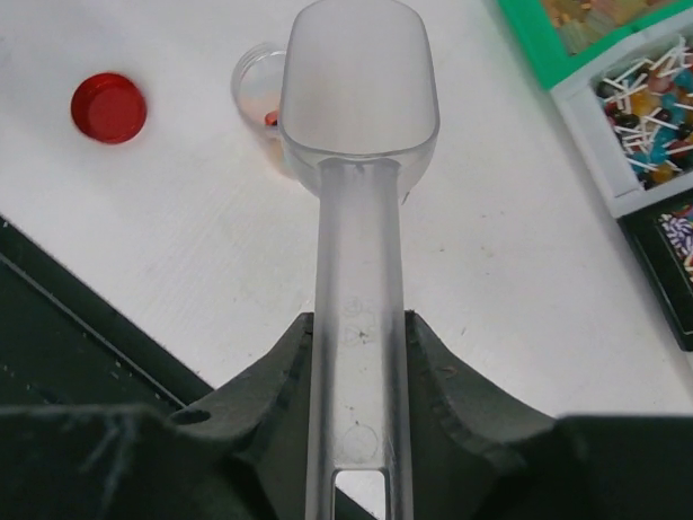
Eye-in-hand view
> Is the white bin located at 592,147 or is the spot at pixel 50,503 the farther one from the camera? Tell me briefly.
Farther: the white bin located at 592,147
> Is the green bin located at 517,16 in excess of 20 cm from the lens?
yes
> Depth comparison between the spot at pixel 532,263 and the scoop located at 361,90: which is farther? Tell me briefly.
That's the spot at pixel 532,263.
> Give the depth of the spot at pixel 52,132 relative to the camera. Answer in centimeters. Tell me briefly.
Estimated at 45.9 cm.
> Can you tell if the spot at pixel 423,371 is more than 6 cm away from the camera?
yes
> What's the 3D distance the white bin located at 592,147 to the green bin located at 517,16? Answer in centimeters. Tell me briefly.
Straight line: 13.0 cm.
